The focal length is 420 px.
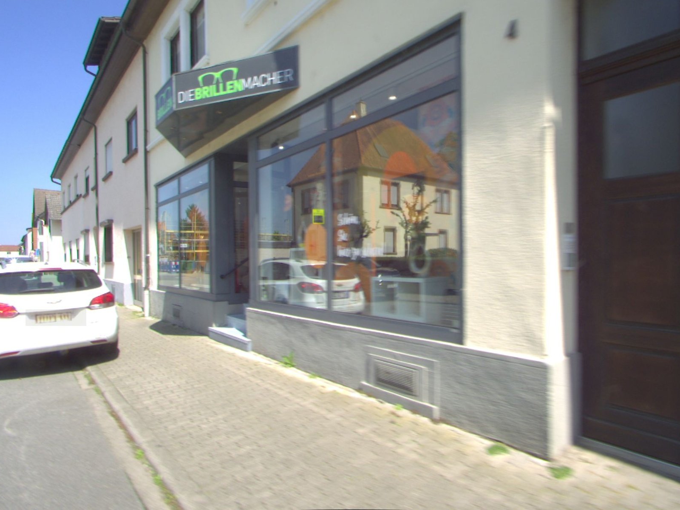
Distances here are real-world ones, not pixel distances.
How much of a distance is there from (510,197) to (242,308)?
5803mm

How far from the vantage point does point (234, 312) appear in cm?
769

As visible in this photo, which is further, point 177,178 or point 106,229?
point 106,229

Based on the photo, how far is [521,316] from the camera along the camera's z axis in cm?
296

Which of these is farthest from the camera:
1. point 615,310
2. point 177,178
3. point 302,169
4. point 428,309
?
point 177,178

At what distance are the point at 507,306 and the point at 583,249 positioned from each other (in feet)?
2.19

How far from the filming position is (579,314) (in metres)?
2.97

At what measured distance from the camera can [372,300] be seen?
5071 millimetres

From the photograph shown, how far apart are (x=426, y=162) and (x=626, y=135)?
6.12 ft

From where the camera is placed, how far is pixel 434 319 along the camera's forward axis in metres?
4.04

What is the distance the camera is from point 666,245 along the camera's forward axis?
8.65 feet

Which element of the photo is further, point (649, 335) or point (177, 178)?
point (177, 178)

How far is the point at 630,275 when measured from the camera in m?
2.79

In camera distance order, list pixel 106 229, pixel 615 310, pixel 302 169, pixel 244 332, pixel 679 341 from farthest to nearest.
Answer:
pixel 106 229, pixel 302 169, pixel 244 332, pixel 615 310, pixel 679 341

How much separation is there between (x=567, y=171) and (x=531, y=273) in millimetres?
733

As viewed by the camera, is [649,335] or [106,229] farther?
[106,229]

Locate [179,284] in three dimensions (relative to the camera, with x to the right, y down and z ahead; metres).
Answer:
(-3.99, 0.70, 10.48)

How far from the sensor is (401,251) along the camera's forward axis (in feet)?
14.8

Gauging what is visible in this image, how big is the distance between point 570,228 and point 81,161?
2552 cm

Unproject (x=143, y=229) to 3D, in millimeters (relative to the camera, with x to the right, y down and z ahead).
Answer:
(-5542, -676, 11967)

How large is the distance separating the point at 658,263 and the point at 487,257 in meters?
1.07

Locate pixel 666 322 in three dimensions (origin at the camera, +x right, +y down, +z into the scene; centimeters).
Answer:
(210, 42, 262)

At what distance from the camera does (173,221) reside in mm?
11072
